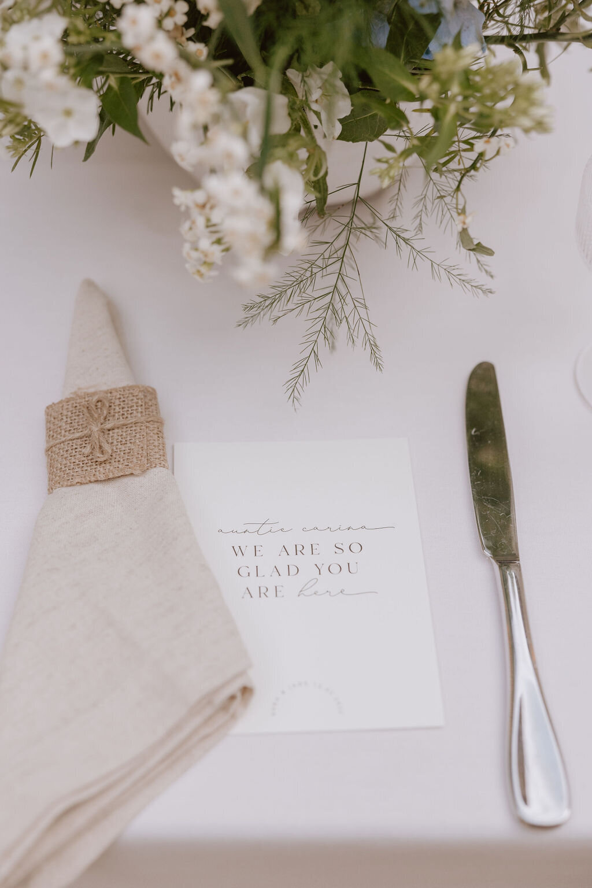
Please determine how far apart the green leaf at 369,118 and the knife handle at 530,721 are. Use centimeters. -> I'd say 28.1 cm.
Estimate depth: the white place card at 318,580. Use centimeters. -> About 41.8 cm.
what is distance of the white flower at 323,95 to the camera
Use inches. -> That's 15.6 in.
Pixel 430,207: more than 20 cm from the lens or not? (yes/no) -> Yes
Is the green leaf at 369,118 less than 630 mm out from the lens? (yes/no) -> Yes
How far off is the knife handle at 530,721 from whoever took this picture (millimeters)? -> Its depth is about 374 mm.
